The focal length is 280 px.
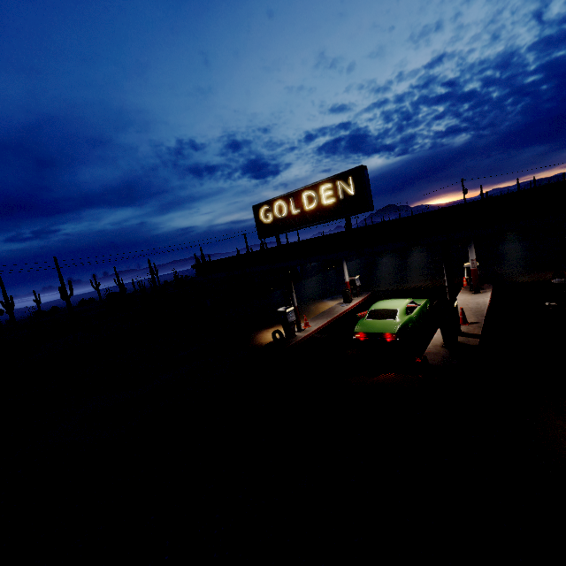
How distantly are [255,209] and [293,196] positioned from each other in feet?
7.24

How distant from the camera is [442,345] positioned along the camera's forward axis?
32.4 ft

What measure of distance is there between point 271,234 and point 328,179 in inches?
138

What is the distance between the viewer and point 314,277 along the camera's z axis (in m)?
35.1

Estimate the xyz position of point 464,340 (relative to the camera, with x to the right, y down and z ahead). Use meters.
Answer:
(6.44, 2.02, 10.03)

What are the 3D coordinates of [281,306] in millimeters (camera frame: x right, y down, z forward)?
(-106, 1868, 22562)

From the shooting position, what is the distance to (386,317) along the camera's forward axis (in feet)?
37.0

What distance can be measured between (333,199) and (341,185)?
57 centimetres

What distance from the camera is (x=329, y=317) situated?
16.6 meters

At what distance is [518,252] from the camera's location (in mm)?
25250

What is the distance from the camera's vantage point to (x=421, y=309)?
487 inches

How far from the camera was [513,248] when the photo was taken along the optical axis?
27844 mm

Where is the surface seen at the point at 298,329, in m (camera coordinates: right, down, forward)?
(0.83, 2.48, 15.09)

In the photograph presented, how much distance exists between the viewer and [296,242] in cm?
937

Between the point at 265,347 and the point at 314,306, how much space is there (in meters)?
7.98

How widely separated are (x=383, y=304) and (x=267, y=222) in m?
6.20

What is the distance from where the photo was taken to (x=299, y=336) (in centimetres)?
1432
